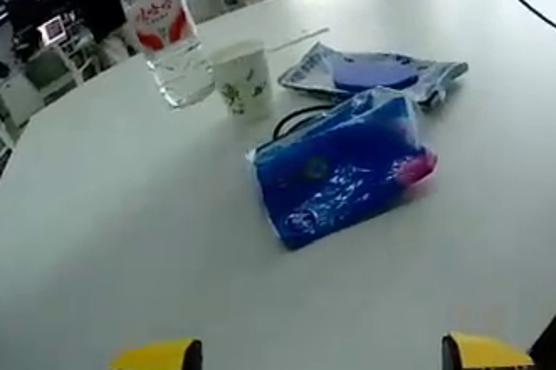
Estimate the true distance between the blue tissue pack near (341, 170) and the paper cup near (241, 71). Reply in plain English. Close to 6.9 in.
Compute the depth of the paper cup near (241, 71) in camera coordinates. Reply in plain English. It's 14.1 in away.
Planning a pinch grasp on the paper cup near (241, 71): how wide is it? Reply in plain English. Roughly 2.4 in.
Find the distance between the blue tissue pack near (341, 170) and the camera. Reply in plain English. 10.5 in from the camera.
